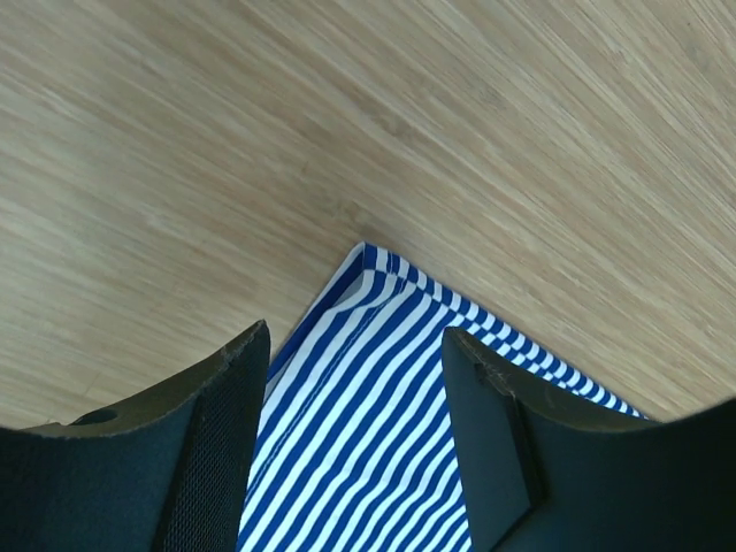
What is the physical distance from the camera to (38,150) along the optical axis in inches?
5.30

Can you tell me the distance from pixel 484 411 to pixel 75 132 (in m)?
0.141

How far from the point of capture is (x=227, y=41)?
0.137 meters

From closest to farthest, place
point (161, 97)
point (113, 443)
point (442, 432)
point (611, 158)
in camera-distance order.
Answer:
point (113, 443) → point (161, 97) → point (611, 158) → point (442, 432)

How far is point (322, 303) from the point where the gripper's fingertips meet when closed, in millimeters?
27

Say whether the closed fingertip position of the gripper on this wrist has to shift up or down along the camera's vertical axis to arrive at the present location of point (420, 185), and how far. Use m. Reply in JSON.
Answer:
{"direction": "up", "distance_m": 0.052}

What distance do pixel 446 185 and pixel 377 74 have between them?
46mm

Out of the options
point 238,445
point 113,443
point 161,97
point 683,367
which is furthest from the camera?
point 683,367

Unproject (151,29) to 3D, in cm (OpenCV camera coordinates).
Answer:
(-6.4, -7.4, 13.2)

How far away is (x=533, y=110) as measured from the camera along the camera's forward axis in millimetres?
167

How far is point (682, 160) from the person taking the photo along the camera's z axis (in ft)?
0.620

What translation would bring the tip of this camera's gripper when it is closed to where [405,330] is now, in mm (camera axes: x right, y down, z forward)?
(18, 3, 33)

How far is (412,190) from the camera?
6.53 inches

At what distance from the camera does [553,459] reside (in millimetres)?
64

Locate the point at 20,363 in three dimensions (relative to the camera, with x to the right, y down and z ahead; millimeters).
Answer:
(-120, 29, 153)

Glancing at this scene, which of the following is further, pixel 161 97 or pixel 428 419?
pixel 428 419

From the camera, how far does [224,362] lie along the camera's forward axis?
0.349ft

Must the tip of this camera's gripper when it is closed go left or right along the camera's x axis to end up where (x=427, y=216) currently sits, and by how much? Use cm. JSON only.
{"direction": "right", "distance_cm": 2.5}

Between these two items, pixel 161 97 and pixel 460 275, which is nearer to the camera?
pixel 161 97

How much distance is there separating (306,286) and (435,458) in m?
0.105

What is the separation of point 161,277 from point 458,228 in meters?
0.110

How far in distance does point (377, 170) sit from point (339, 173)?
0.014m

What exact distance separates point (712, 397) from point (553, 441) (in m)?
0.242

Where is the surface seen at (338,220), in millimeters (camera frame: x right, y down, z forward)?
(-11, -21, 163)

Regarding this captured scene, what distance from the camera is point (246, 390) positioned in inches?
4.54

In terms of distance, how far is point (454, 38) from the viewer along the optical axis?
0.500 feet
